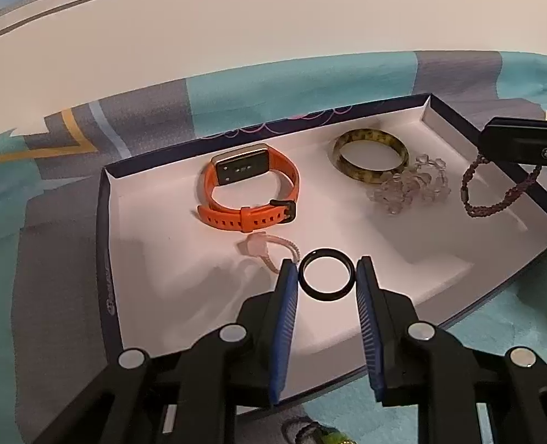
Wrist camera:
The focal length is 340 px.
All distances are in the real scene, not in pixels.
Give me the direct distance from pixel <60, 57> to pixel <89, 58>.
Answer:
3.0 centimeters
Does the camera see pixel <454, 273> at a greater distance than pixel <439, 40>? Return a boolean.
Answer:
false
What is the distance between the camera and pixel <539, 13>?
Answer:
33.1 centimeters
